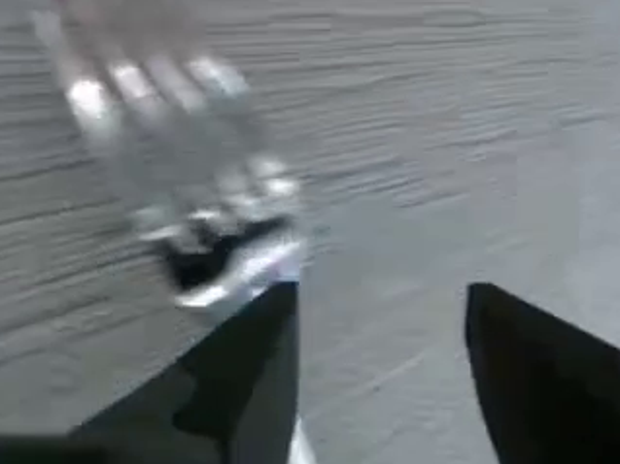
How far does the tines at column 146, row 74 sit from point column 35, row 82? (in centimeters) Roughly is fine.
2 cm

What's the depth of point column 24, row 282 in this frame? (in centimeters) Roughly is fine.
12 cm

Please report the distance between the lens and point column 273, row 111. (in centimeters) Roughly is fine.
15 cm

